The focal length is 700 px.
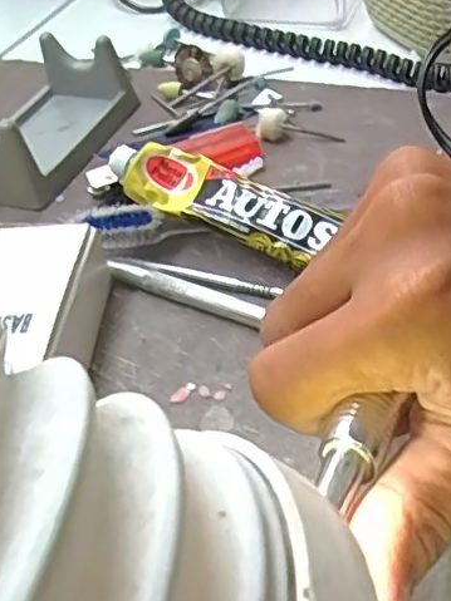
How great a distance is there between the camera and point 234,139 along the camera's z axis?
1.072ft

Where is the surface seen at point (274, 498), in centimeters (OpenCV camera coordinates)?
(0.6, 2.4, 9.2)

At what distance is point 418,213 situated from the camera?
0.507 ft

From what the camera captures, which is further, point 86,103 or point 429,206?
point 86,103

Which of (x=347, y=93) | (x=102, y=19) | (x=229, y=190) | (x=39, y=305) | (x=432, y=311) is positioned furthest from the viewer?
(x=102, y=19)

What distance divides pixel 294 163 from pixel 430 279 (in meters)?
0.19

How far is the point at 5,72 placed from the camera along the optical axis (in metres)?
0.43

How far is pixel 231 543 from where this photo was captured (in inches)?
3.28

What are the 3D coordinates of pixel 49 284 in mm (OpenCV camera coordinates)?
(-59, -6, 245)

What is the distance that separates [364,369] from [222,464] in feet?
0.23

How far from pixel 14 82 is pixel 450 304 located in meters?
0.35

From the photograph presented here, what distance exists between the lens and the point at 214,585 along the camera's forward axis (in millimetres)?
80

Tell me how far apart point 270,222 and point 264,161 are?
2.71 inches

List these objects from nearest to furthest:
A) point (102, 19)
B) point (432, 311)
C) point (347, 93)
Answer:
point (432, 311) → point (347, 93) → point (102, 19)

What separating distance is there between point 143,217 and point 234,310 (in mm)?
55

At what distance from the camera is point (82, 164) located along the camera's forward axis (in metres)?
0.34

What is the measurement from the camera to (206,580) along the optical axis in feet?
0.26

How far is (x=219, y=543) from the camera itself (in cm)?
8.3

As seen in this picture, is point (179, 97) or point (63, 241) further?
point (179, 97)

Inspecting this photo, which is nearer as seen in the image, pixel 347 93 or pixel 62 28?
pixel 347 93

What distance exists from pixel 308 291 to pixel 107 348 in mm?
108

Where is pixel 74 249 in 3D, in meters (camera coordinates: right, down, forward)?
(-0.053, -0.019, 0.254)

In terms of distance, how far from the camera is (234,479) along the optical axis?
0.09 m
